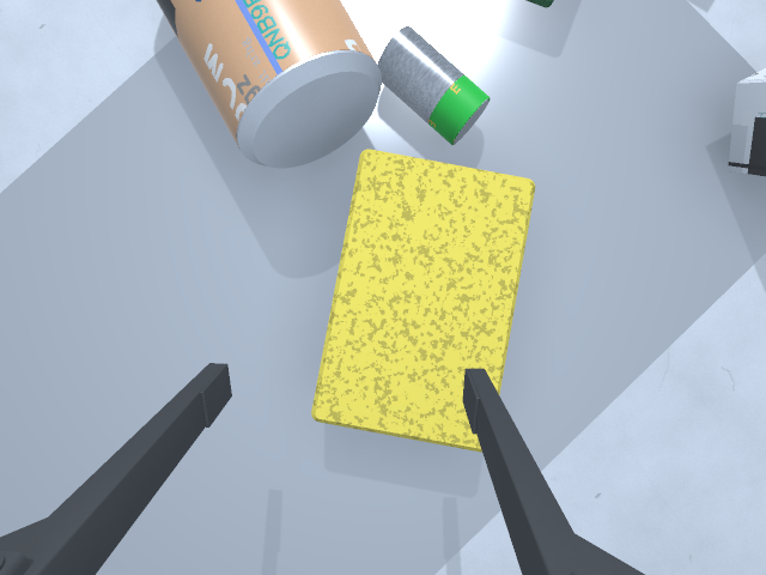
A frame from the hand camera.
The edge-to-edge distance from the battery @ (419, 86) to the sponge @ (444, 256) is 1.9cm.
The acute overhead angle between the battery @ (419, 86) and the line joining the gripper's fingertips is 41 deg.
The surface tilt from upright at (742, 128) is 0 deg.
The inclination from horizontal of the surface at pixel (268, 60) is 11 deg.
